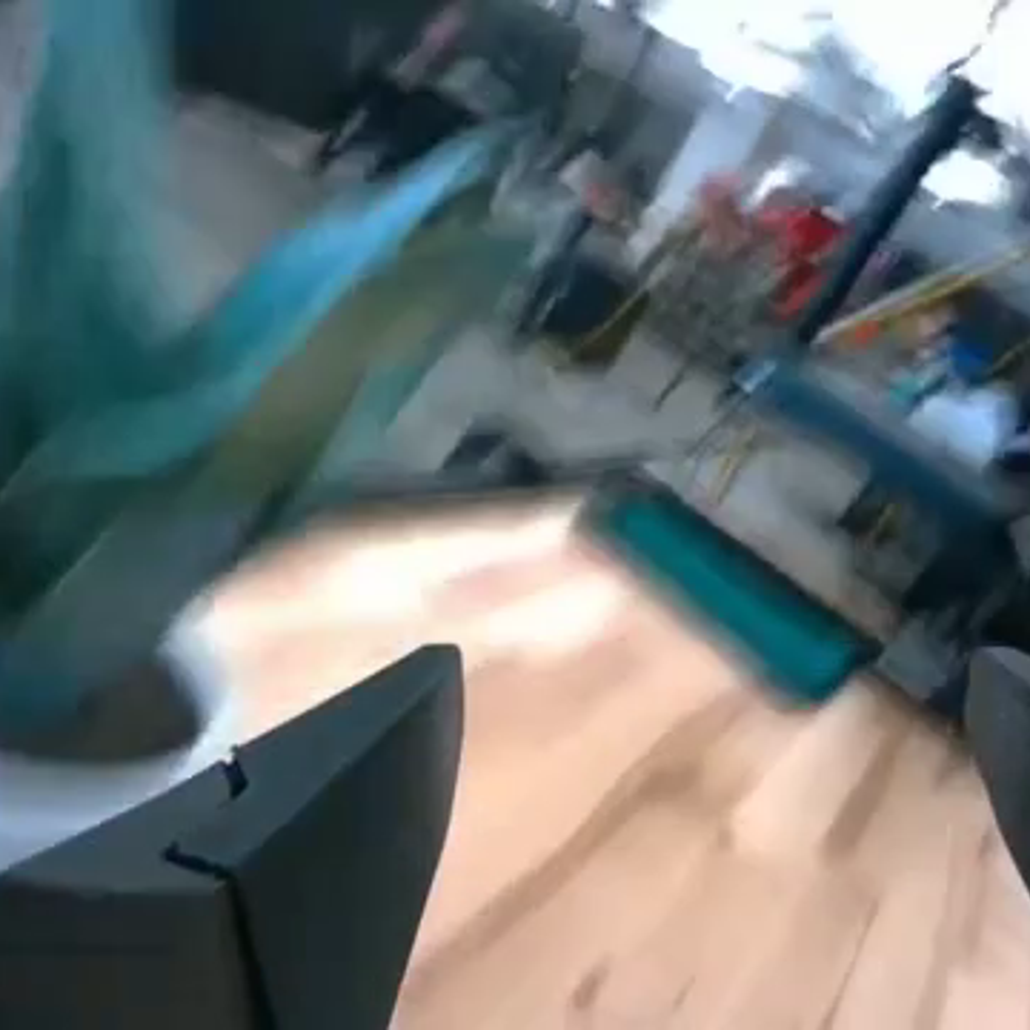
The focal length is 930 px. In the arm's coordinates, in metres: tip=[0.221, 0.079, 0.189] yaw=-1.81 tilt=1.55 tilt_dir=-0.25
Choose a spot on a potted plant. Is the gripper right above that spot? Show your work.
Potted plant: at (133, 442)
Where the gripper would land: below the picture
Error right in the picture ~ -0.104 m
Error up in the picture ~ 0.092 m
Picture right, in the arm's axes = (cos(yaw), sin(yaw)) = (cos(-1.81), sin(-1.81)) = (-0.237, -0.972)
Picture up, in the arm's axes = (-sin(yaw), cos(yaw)) = (0.972, -0.237)
Move = error right * picture right + error up * picture up = -0.104 * (-0.237, -0.972) + 0.092 * (0.972, -0.237) = (0.114, 0.079) m
Target = tip + move = (0.221, 0.079) + (0.114, 0.079) = (0.335, 0.158) m
Length of the move = sqrt(0.114**2 + 0.079**2) = 0.139 m
Lined up (within 0.02 m)? 0.139 >= 0.02, so no
